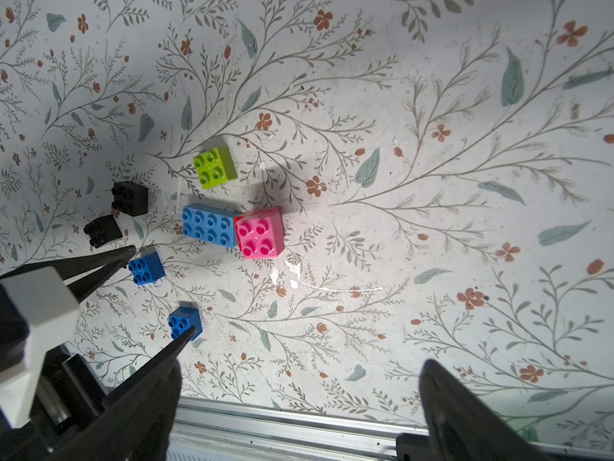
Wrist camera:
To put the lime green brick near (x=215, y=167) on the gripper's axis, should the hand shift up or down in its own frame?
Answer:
Up
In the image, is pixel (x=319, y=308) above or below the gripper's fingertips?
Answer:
Above
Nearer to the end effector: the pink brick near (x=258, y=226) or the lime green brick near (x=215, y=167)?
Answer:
The pink brick
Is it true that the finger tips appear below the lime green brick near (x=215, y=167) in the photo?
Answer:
Yes
